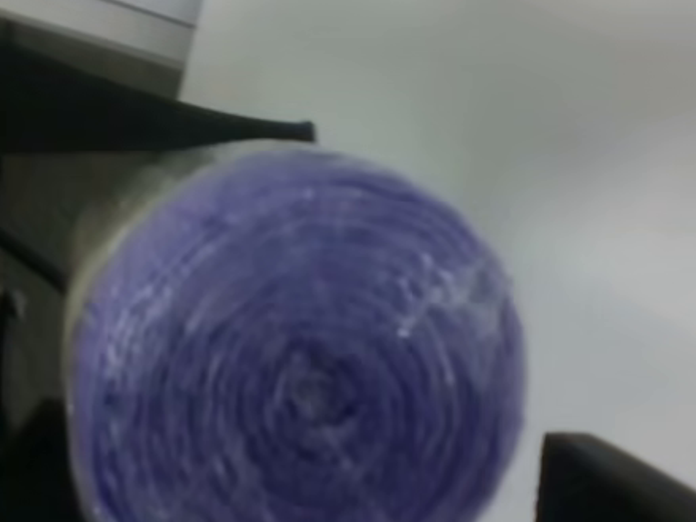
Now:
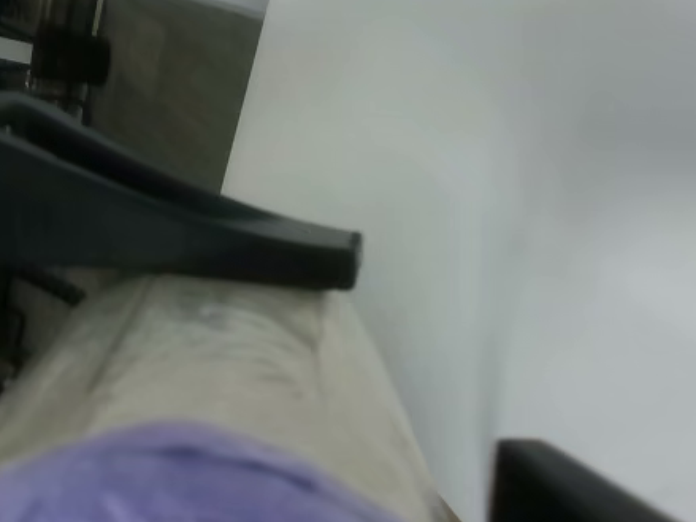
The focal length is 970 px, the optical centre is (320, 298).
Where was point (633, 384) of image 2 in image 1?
[550, 401]
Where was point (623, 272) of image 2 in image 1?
[539, 299]
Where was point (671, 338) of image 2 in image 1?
[582, 358]
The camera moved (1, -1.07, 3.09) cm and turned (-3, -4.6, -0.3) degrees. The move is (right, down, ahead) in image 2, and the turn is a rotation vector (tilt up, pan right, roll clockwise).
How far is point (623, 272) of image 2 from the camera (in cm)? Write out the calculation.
Same point in image 1: (539, 299)
Lens distortion: small
Corrected for the turn = (539, 299) rotated by (3, 4.6, 0.3) degrees = (623, 249)
Disparity in y = 249 - 272 = -23 px
Pixels from centre = 249 - 298 = -49 px
Depth = (focal length · move down - pixels from centre · move ahead) / disparity = (970 · (-1.07) - (-49) · 3.09) / (-23) = (-1037.9 - (-151.41)) / (-23) = -886.49 / (-23) = 38.5 cm
